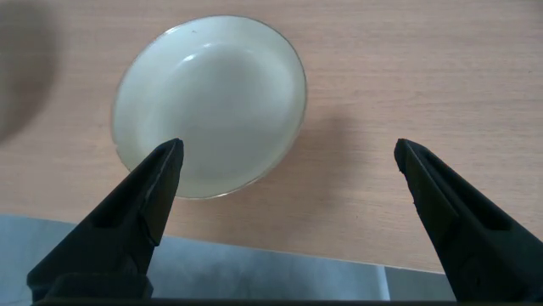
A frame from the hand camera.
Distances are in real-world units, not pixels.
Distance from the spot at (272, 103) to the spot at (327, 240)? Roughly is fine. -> 4 inches.
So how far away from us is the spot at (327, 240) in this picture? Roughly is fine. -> 7 inches.
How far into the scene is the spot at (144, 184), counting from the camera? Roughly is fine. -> 3 inches.
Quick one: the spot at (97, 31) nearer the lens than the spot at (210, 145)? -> No.
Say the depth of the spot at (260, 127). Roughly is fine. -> 8 inches.
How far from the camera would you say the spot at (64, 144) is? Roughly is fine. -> 9 inches.
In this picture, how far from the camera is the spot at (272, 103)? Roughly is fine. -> 8 inches.
